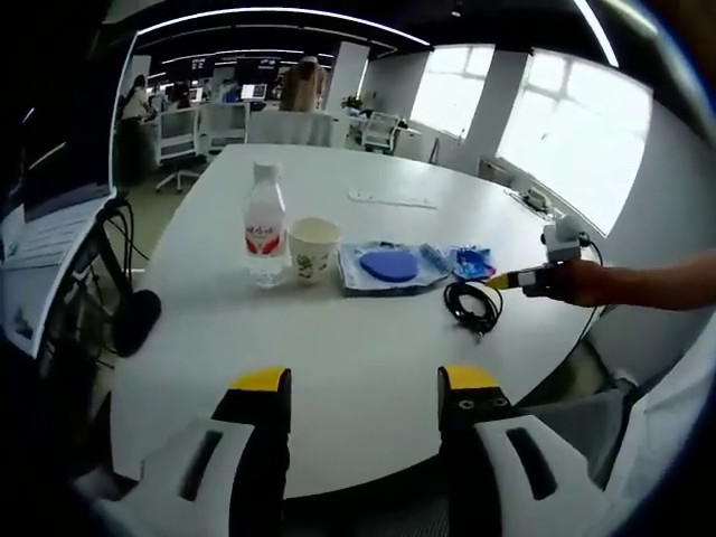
From where this photo was taken, how far away is pixel (417, 73), in metres? -> 3.63 m.
How far back from the lens is pixel (429, 76), in metres? -> 3.43 m.
depth check: pixel (198, 190) beyond pixel (284, 101)? -> No.
